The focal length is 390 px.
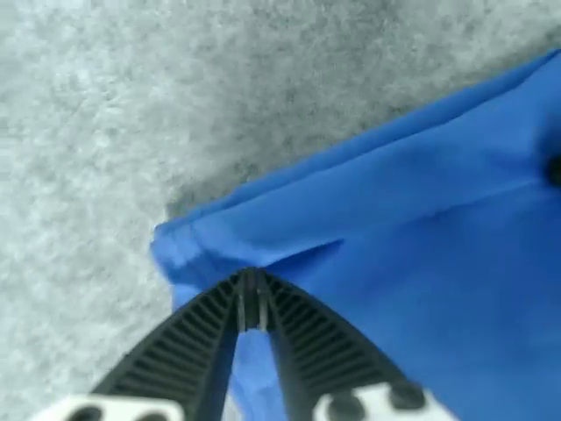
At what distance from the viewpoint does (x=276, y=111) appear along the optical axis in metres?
0.156

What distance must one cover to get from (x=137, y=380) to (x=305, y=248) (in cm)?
7.3

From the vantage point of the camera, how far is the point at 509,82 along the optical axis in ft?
0.458

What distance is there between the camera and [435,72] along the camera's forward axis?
14.8cm

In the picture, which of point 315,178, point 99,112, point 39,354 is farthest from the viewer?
point 39,354

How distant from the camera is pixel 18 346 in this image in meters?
0.188

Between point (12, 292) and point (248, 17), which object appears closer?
point (248, 17)

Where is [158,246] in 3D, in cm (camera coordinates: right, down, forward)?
(-4.4, 1.3, 14.4)

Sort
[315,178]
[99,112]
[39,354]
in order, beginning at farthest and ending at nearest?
[39,354], [99,112], [315,178]

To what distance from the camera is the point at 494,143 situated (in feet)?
0.455

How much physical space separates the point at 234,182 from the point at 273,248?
0.038m

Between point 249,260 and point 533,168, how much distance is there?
10.8cm

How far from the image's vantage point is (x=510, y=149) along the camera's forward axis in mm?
140

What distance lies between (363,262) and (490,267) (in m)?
0.050

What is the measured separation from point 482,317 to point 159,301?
0.133 meters

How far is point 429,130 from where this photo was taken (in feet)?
0.461

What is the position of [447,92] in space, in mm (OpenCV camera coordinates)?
(63, -45, 149)

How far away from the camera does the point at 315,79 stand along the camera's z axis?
6.00 inches

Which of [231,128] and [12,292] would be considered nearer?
[231,128]

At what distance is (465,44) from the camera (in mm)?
146

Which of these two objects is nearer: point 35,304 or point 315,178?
point 315,178

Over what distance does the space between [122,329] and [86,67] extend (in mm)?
113

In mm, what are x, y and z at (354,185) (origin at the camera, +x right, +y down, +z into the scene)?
(27, -9, 141)
